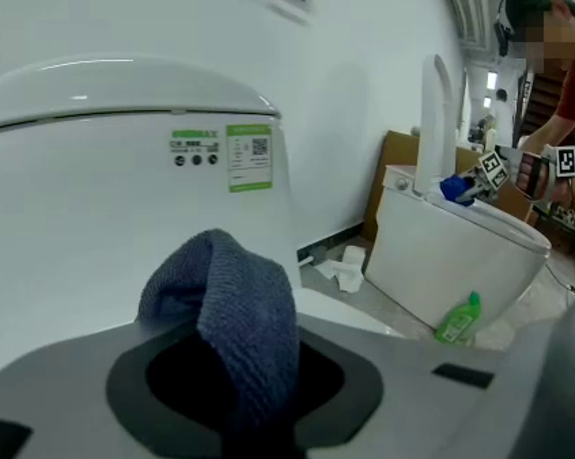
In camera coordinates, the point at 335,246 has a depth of 1144mm.
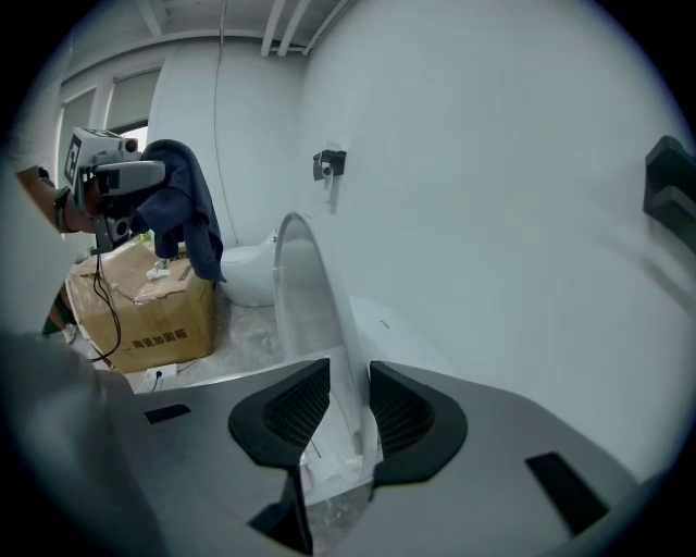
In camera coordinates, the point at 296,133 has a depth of 1191mm.
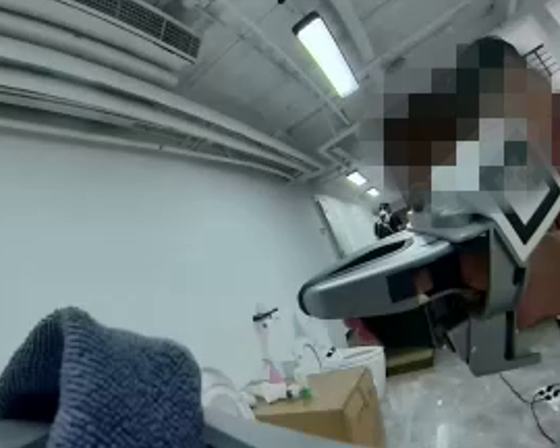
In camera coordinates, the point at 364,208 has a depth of 6862mm.
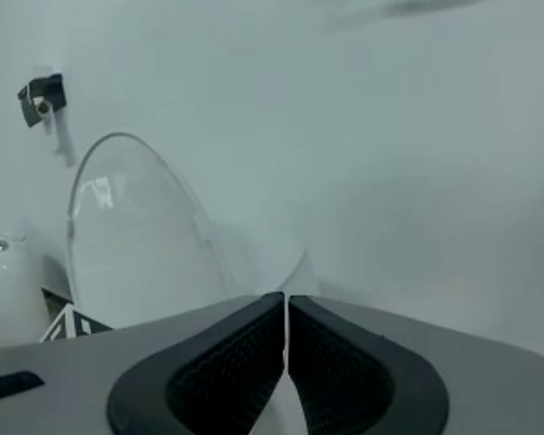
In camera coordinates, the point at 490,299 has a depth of 491mm.
